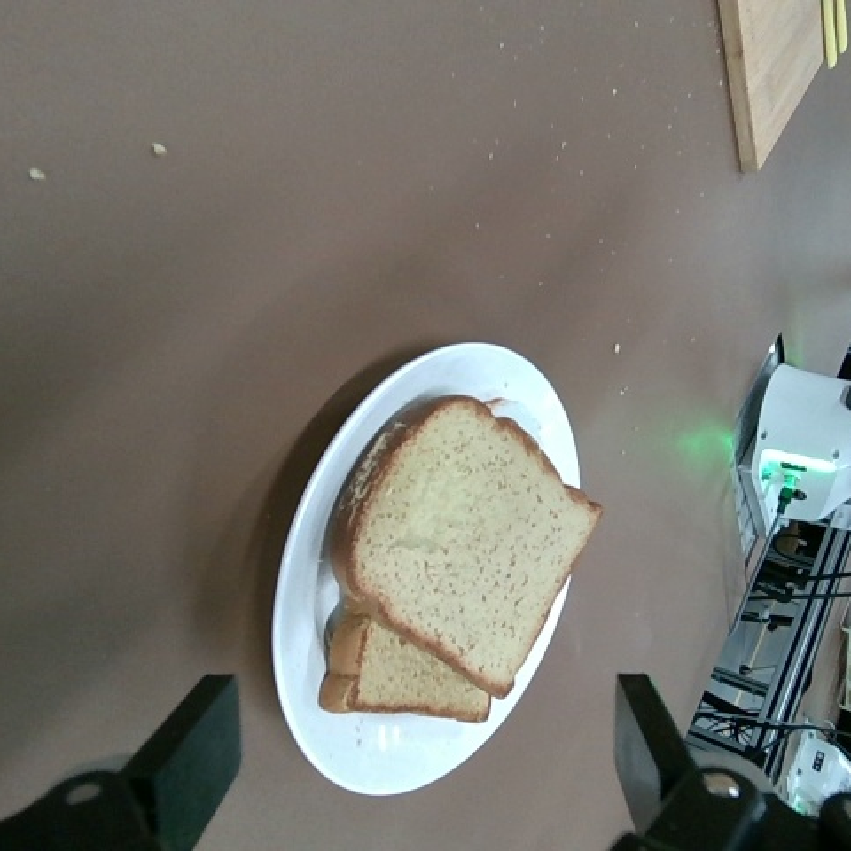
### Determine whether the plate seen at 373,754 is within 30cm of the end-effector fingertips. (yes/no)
yes

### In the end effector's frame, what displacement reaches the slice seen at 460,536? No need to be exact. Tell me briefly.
0cm right, 0cm up and 15cm forward, gripper frame.

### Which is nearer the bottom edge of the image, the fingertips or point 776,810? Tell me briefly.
Point 776,810 is closer to the bottom edge than the fingertips.

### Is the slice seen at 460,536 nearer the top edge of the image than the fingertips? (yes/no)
Yes.

